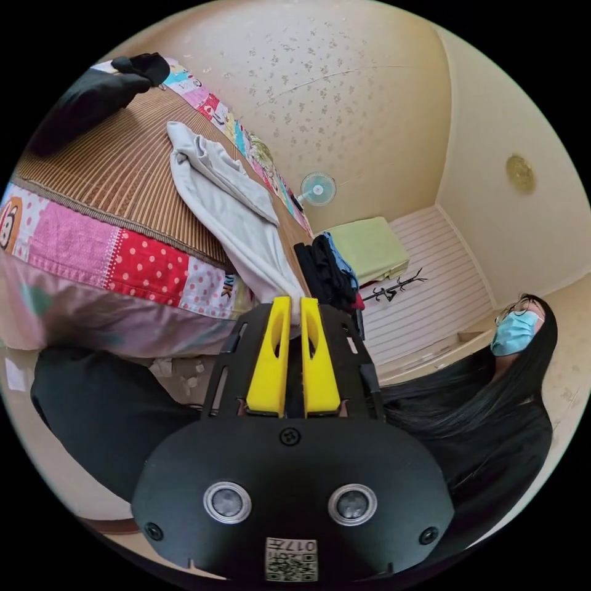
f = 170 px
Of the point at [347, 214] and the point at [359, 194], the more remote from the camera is the point at [347, 214].
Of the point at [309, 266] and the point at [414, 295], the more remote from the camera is the point at [414, 295].
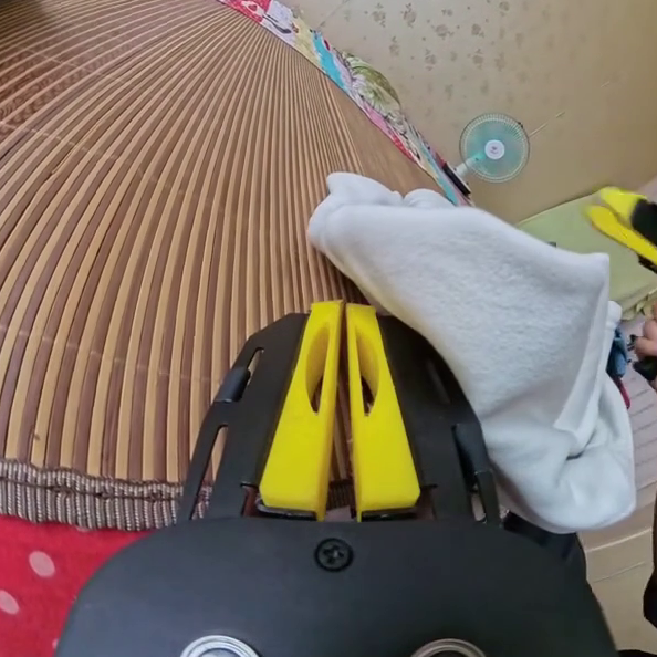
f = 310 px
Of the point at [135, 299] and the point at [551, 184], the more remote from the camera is the point at [551, 184].
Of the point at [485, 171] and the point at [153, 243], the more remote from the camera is the point at [485, 171].
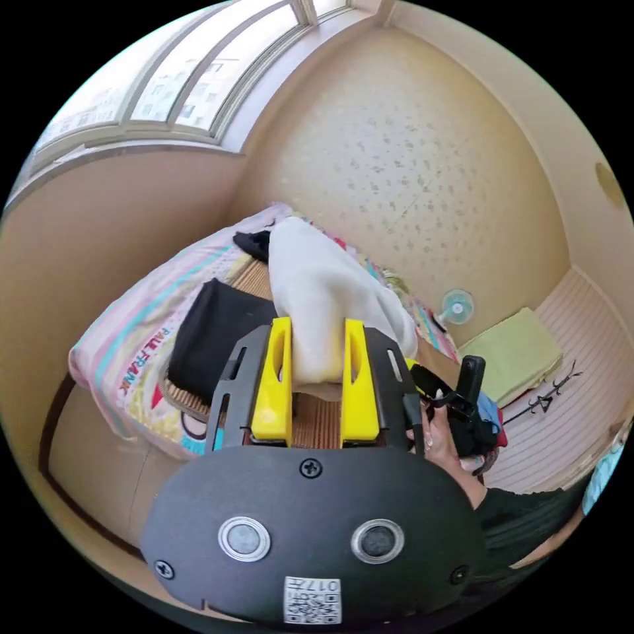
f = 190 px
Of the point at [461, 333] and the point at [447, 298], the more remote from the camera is the point at [461, 333].
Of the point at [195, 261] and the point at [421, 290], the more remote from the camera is the point at [421, 290].
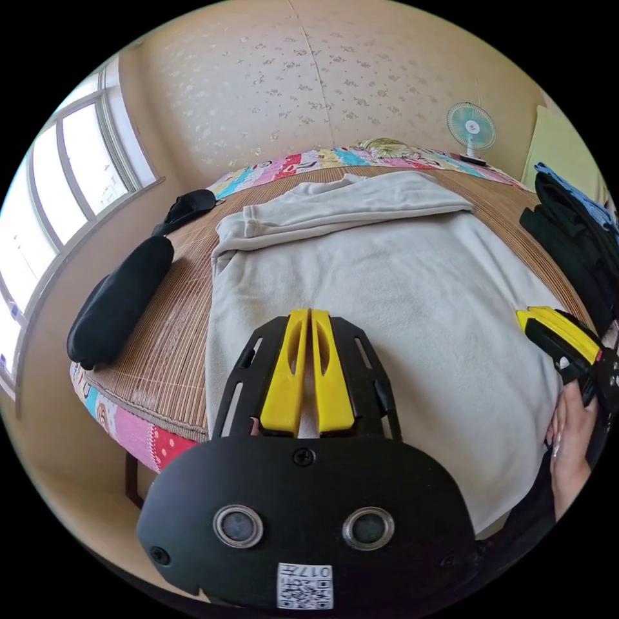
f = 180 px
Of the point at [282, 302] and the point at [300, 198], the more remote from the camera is the point at [300, 198].
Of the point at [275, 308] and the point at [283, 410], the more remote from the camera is the point at [275, 308].
